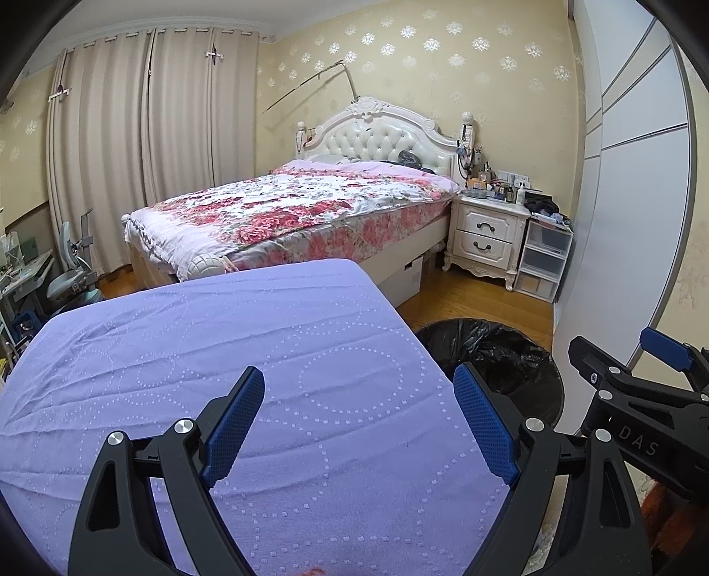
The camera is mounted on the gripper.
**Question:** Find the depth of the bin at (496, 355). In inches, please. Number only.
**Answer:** 16.7

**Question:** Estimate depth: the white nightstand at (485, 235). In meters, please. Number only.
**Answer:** 1.631

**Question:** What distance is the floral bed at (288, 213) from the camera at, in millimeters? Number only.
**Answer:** 825

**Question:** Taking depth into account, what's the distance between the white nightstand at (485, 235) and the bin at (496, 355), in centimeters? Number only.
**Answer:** 144.3

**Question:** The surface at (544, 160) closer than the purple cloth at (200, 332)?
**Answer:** no

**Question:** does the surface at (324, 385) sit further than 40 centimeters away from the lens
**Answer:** no

